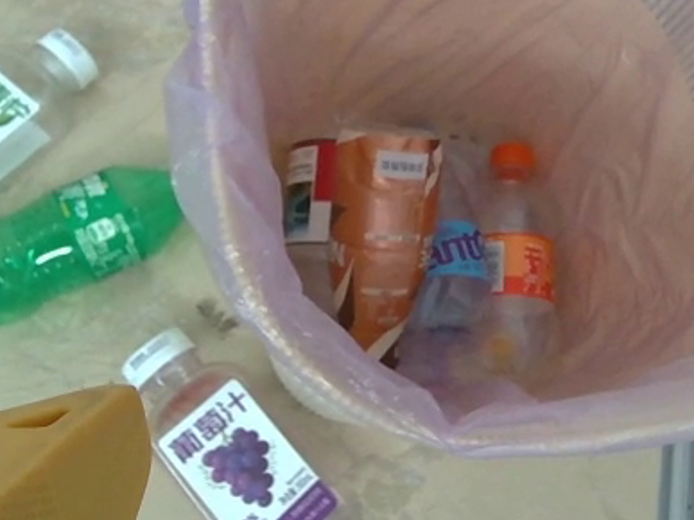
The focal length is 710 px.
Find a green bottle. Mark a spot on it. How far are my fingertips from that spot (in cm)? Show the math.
Where the fingertips would meet: at (438, 418), depth ≈ 9.4 cm
Green bottle: at (52, 241), depth ≈ 39.5 cm
Forward = object depth - fingertip depth = 39.5 - 9.4 = 30.1 cm
Right of the fingertips ≈ -21.5 cm
Down from the fingertips ≈ 0.9 cm
Total distance = √(forward² + right² + down²) = √(30.1² + (-21.5)² + 0.9²) = 37.0 cm
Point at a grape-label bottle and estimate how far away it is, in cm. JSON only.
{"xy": [237, 474], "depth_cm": 38.7}
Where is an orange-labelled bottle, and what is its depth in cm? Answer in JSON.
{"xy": [520, 269], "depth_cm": 44.6}
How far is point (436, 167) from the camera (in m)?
0.380
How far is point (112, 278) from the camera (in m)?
0.448
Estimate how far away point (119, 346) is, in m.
0.434
